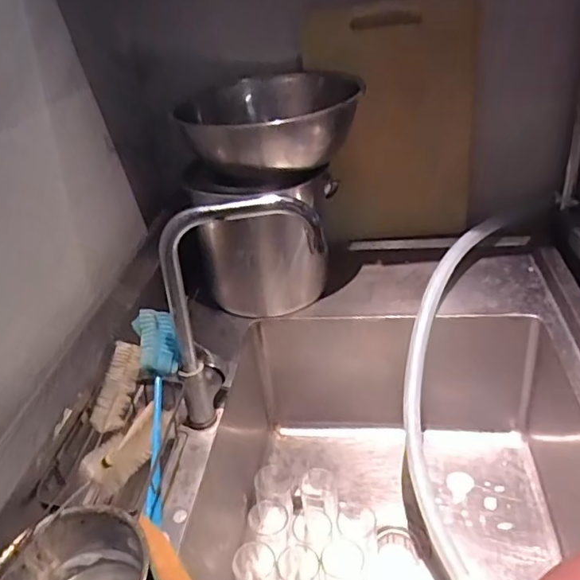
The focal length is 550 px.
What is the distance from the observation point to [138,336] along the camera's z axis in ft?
2.557

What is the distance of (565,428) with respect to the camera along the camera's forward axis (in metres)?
1.083

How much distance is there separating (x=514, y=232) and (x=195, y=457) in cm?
80.7

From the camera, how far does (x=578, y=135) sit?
1046 millimetres

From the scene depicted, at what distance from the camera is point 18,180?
806mm

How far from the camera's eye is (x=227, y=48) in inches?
48.05

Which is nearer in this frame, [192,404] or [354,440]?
[192,404]

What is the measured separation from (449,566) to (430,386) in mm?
341

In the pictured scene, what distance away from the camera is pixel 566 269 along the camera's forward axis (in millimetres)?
1037

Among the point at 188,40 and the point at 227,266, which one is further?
the point at 188,40

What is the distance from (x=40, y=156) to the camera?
0.838m

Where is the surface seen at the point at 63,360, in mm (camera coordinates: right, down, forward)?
(-294, 92, 711)

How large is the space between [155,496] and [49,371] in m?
0.207

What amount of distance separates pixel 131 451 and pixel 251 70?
0.919 metres

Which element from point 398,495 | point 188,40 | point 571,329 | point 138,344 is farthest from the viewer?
point 188,40

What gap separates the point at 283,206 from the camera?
0.663 metres

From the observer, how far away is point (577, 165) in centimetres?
110.2

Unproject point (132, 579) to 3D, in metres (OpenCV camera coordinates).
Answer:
(-0.179, 0.329, 0.623)

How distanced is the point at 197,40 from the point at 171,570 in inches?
43.00

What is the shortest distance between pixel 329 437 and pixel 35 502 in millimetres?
659

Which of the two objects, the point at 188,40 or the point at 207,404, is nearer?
the point at 207,404

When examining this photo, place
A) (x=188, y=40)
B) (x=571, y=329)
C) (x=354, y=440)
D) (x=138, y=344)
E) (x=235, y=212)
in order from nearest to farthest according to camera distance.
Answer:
(x=235, y=212), (x=138, y=344), (x=571, y=329), (x=354, y=440), (x=188, y=40)

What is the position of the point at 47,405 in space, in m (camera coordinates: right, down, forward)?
(-0.293, 0.139, 0.662)
